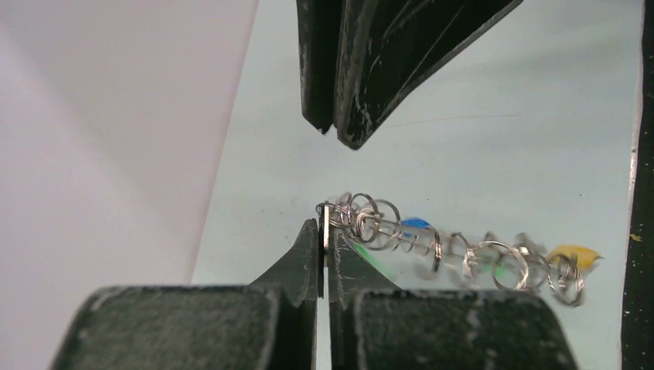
Tell me how far into the scene the surface at [583, 131] sits, measured from the camera. Measure in m. Roughly is fine. Leave out the unit.
0.32

how much further is the surface at [242, 182] than the surface at [465, 223] from the cam
Measure in m. Roughly is fine. Leave out the unit.
0.31

What depth does the camera see the surface at [306, 83] at? Measure in m. Roughly is fine. Leave out the unit.
0.12

Looking at this photo, what's the depth of the surface at [615, 275]? Measure in m. Roughly is fine. Leave out the unit.
0.28

